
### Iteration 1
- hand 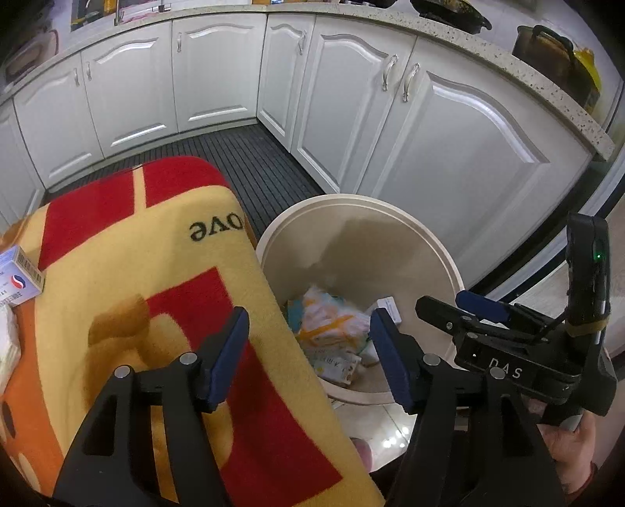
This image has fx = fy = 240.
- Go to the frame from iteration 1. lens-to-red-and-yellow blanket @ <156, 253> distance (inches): 6.0
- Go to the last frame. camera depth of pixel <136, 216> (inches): 6.5

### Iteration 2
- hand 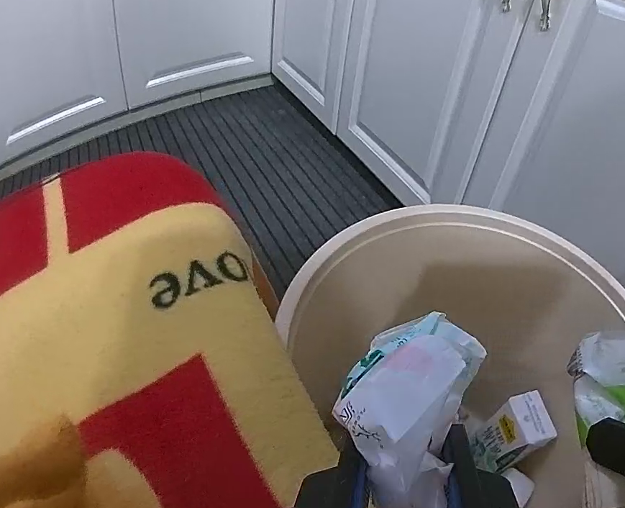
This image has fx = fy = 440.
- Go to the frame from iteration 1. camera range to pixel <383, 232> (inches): 13.8
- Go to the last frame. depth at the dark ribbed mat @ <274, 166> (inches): 43.8
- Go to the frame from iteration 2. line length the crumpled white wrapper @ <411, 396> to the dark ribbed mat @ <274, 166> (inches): 41.4
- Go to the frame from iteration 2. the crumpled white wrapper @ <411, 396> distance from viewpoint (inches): 3.9
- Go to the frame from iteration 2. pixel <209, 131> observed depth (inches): 48.7
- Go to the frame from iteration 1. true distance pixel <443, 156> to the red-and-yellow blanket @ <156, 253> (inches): 21.8
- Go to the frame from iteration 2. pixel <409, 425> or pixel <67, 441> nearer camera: pixel <409, 425>
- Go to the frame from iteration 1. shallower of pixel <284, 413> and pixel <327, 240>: pixel <284, 413>
